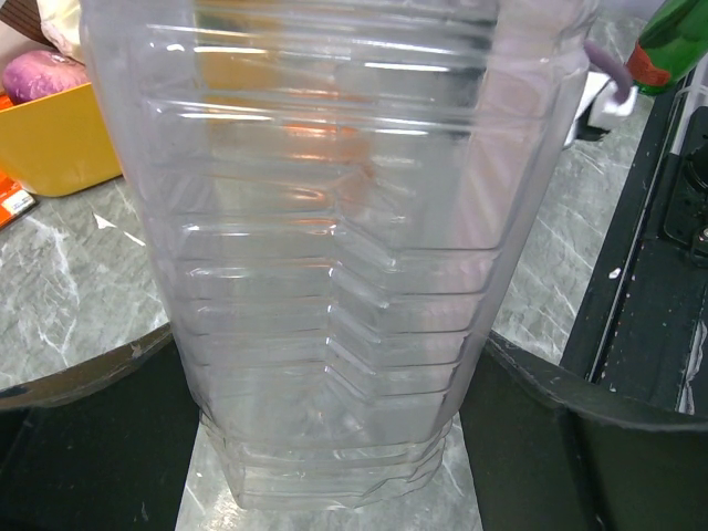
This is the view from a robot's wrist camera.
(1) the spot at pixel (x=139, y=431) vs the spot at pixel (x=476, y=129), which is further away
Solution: the spot at pixel (x=139, y=431)
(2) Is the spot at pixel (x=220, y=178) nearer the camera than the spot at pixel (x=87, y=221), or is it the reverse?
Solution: the spot at pixel (x=220, y=178)
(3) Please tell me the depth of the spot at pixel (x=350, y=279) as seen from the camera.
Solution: about 0.090 m
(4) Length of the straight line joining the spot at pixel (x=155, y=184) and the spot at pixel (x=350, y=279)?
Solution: about 0.041 m
